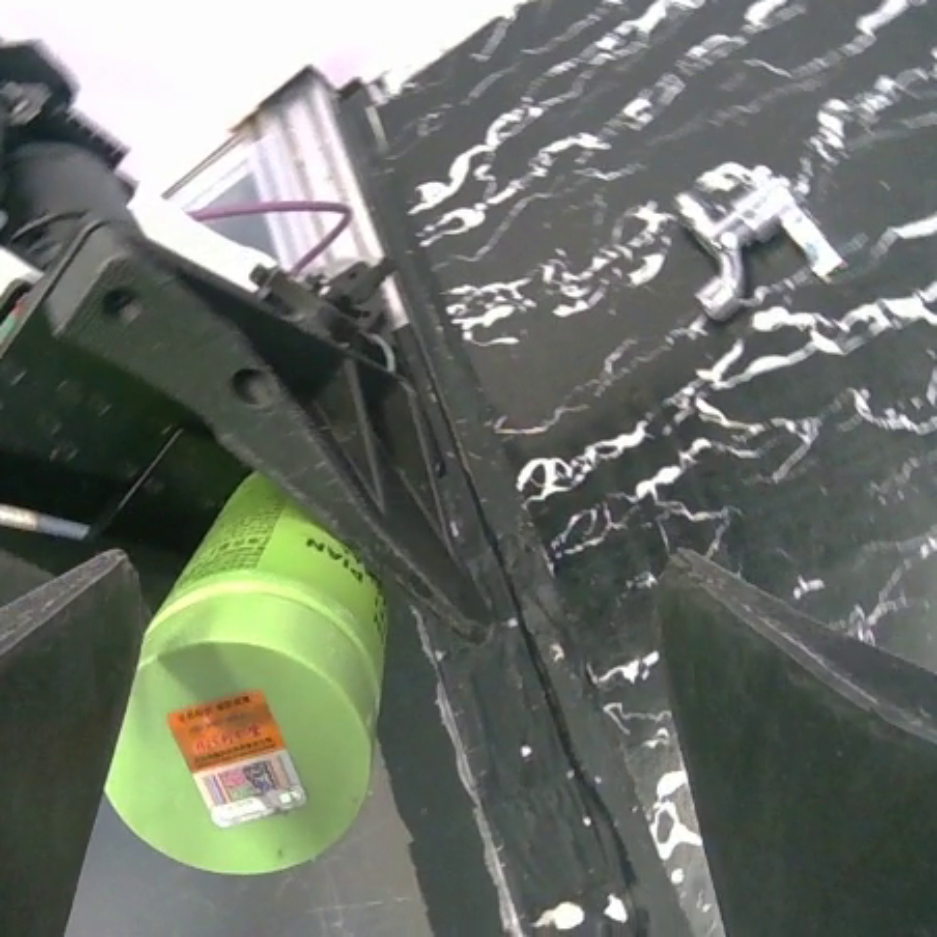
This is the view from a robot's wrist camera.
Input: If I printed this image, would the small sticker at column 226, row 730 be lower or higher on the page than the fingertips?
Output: lower
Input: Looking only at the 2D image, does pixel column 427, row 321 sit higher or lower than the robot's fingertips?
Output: higher
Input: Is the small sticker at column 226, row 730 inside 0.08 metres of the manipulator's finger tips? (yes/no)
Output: yes
